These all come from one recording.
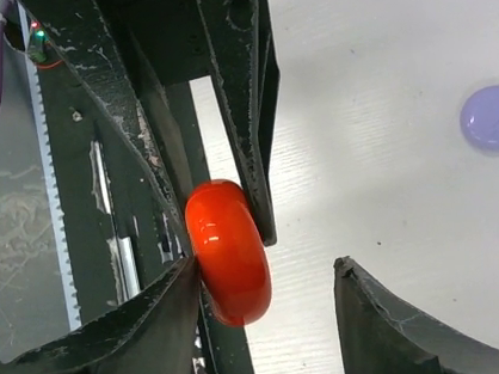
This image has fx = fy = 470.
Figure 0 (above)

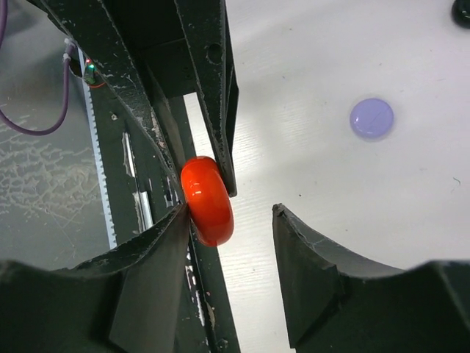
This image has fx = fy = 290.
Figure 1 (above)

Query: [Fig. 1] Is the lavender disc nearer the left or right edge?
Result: right
